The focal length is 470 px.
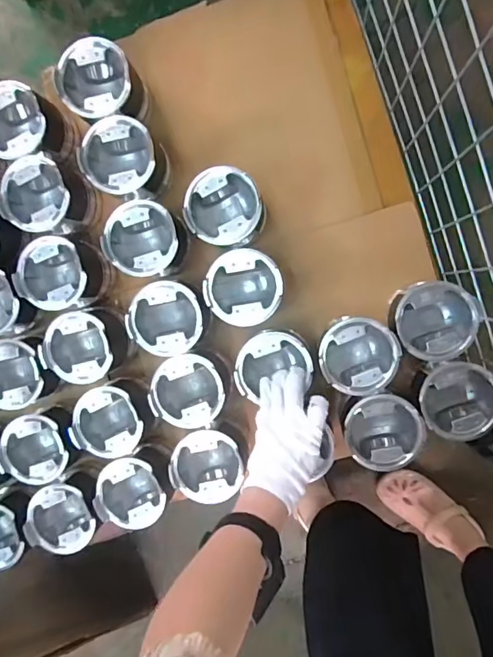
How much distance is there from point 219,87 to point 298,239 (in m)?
0.250

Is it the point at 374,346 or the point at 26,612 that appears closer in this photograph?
the point at 374,346

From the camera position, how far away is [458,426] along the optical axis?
0.596m

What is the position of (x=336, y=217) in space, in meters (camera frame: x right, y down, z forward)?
(0.130, -0.162, 0.688)

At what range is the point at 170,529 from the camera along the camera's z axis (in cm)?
110.7

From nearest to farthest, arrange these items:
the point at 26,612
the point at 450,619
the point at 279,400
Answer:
the point at 279,400 < the point at 450,619 < the point at 26,612

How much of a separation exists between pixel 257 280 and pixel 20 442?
40.8 centimetres

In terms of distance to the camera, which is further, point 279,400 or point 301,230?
point 301,230

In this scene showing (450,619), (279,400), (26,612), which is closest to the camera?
(279,400)

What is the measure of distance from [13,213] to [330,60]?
1.599 feet

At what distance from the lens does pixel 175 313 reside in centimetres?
67.6

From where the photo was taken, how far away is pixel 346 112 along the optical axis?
0.670 metres

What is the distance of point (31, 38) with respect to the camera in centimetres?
104.7

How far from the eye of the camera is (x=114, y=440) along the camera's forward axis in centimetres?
65.8

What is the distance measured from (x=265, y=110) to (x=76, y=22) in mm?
630

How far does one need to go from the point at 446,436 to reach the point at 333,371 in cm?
16.1

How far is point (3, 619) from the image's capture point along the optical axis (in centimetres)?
115.5

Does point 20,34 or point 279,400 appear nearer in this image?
point 279,400

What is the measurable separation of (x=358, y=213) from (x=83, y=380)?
0.457 m

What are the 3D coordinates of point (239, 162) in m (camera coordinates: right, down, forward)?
(-0.011, -0.247, 0.706)

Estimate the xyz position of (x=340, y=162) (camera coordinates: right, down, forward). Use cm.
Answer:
(13.5, -24.0, 68.3)

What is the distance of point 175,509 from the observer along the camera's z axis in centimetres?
111.5

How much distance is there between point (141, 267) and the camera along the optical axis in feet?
2.057
